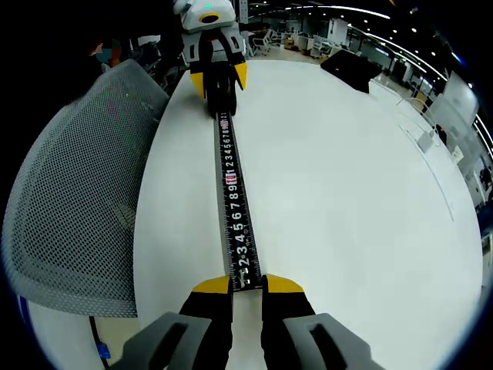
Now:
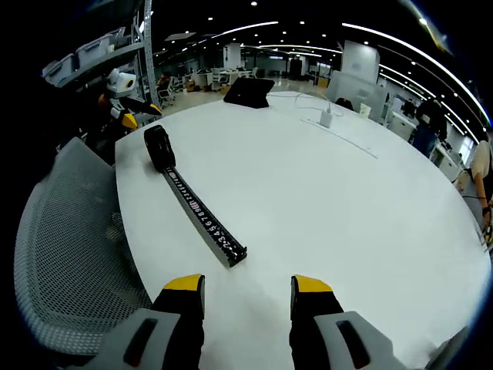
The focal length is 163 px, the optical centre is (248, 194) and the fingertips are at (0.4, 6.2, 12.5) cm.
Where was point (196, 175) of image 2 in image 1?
[251, 130]
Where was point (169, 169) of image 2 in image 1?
[223, 115]
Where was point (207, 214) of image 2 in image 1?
[241, 198]
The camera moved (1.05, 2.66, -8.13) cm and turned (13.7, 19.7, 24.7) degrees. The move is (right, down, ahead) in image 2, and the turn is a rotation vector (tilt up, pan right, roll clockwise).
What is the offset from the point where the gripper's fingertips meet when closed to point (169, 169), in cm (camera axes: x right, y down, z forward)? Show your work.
Same point in image 1: (223, 115)
Lens distortion: too large to triangulate
Depth: about 29.2 cm
Right of the camera: about -15.6 cm
Down from the camera: about -5.0 cm
From the fingertips = (right, down, depth) - fingertips = (-15.6, -5.0, 29.2) - (0.4, 6.2, 12.5) = (-16.0, -11.2, 16.7) cm
Between the fingers? no
